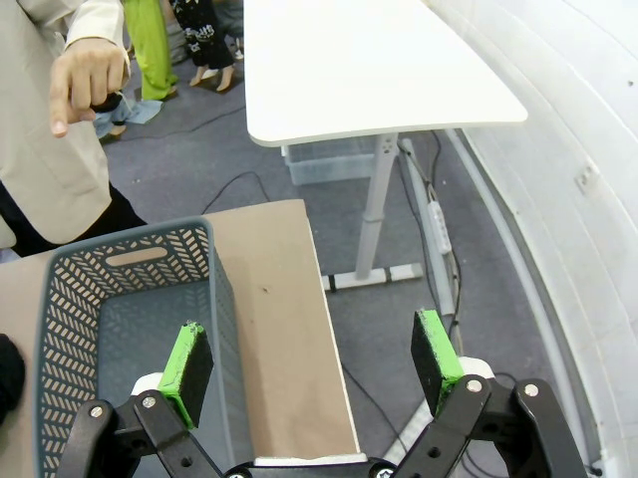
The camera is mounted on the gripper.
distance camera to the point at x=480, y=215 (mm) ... 1588
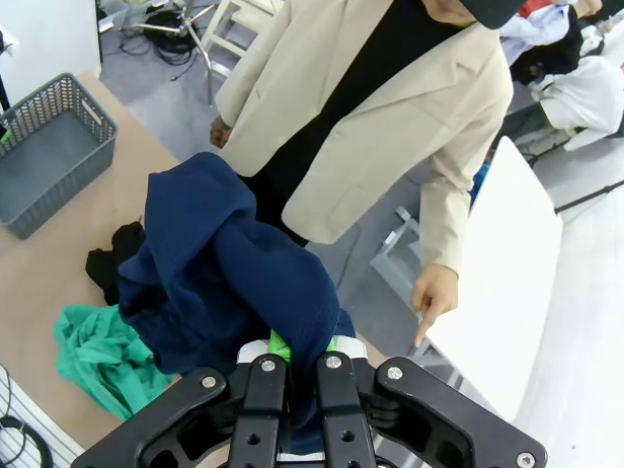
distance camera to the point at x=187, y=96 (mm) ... 1873
